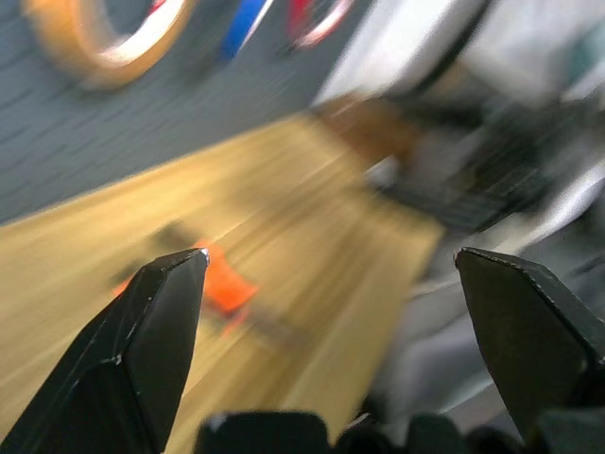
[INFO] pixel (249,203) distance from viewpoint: 426 millimeters
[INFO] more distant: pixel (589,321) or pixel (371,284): pixel (371,284)
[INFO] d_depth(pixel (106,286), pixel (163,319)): 222 millimeters
